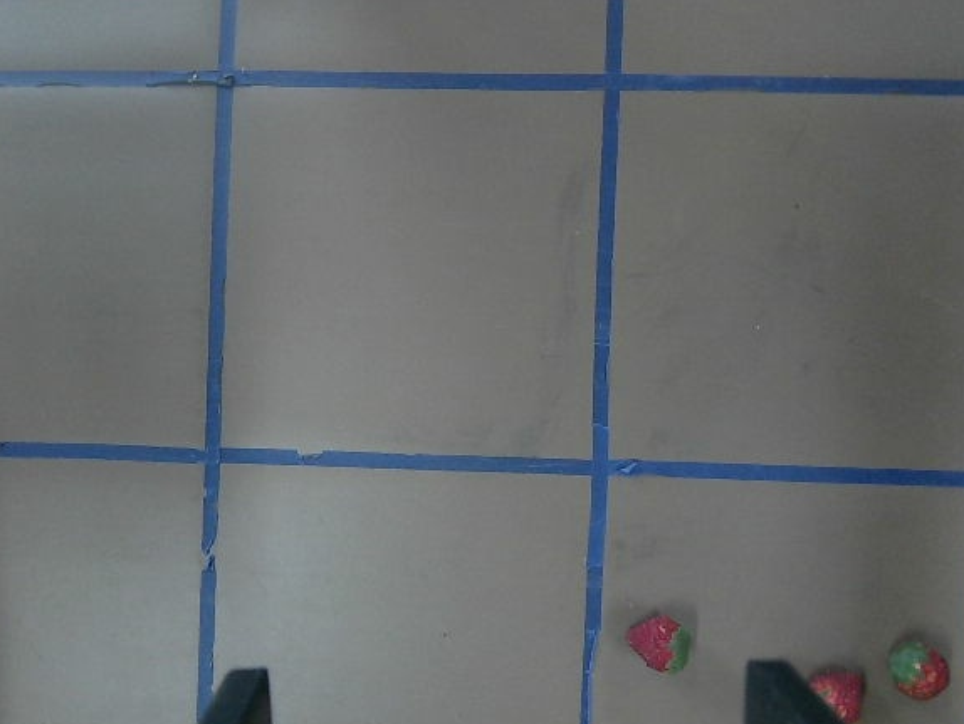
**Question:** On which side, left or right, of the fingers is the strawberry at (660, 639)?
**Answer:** Pretty sure it's right.

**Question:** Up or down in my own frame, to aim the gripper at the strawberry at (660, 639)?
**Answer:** Move down.

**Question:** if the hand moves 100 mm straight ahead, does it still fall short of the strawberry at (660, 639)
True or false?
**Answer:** True

